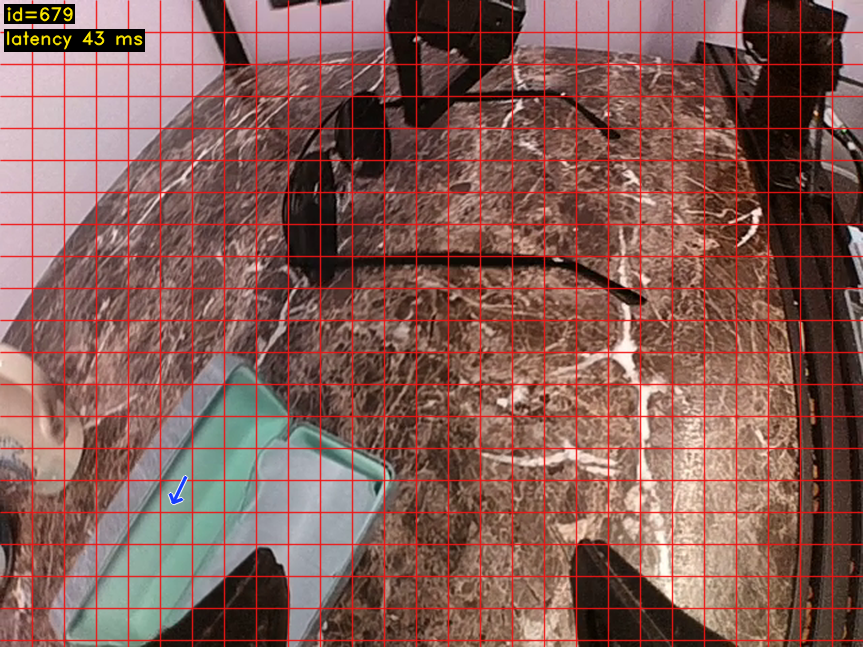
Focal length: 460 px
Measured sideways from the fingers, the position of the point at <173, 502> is 11.2 cm to the left.
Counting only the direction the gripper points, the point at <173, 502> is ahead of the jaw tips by 6.5 cm.
